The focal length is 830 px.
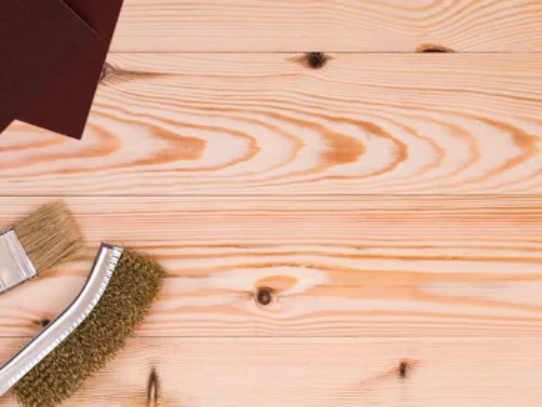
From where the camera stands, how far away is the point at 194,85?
2.80ft

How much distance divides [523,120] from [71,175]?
0.47 meters

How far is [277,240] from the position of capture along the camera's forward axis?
2.84 feet

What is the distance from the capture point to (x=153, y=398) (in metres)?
0.86

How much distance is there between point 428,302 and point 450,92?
0.22 metres

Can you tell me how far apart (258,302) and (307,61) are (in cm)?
25

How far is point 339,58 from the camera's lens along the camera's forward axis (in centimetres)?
86

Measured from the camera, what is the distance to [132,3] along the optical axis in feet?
2.77

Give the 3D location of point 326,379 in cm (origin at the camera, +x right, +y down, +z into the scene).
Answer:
(6, 18, 87)

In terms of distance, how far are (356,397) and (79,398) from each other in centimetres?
29

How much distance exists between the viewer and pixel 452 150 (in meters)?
0.87

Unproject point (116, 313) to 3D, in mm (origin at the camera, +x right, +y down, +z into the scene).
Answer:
(-155, 110, 829)

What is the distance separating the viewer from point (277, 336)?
867mm

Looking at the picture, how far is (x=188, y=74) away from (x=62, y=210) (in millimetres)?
189

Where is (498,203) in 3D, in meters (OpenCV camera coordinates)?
(0.24, 0.00, 0.88)

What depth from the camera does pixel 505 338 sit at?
88 centimetres

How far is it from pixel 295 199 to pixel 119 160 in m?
0.19

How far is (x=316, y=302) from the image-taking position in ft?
2.85
